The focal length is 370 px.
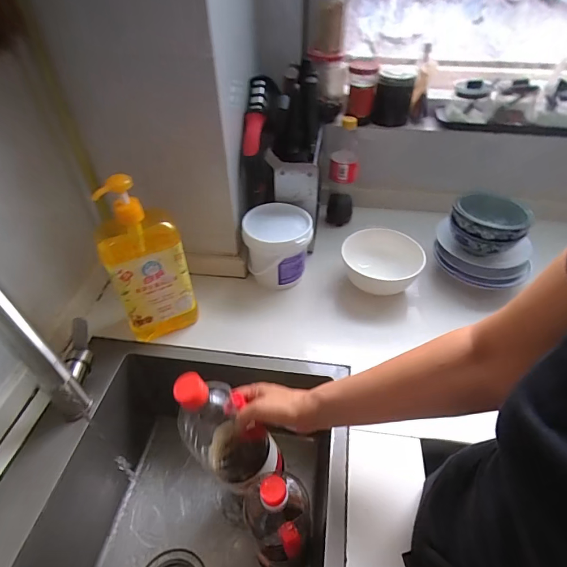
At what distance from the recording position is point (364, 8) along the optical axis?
73.4cm

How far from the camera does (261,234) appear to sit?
0.657m

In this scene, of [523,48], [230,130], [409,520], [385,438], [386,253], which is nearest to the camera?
[409,520]

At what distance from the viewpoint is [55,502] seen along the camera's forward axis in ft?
1.978

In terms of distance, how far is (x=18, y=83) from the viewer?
51.5cm

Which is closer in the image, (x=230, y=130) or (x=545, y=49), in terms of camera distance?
(x=230, y=130)

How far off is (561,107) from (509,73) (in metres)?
0.180

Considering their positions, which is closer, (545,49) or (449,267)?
(449,267)

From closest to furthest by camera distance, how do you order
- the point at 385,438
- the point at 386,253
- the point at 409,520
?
the point at 409,520
the point at 385,438
the point at 386,253

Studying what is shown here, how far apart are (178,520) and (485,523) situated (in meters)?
0.520

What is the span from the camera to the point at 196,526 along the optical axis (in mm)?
622

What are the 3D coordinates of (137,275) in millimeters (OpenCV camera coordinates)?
(-214, -12, 550)

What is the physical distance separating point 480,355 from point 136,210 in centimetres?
45.8

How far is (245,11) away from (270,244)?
0.375 metres

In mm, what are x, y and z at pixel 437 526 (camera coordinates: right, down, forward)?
(147, 232, 357)

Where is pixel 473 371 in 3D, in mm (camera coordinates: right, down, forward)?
(184, 85, 361)

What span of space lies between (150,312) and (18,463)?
0.863 ft

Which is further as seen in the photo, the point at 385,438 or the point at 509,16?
the point at 509,16

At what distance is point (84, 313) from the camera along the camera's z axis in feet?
2.217

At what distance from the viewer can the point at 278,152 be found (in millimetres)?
672

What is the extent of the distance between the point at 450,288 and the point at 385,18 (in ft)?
1.891

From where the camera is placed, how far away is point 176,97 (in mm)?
549

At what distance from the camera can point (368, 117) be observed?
2.584 feet
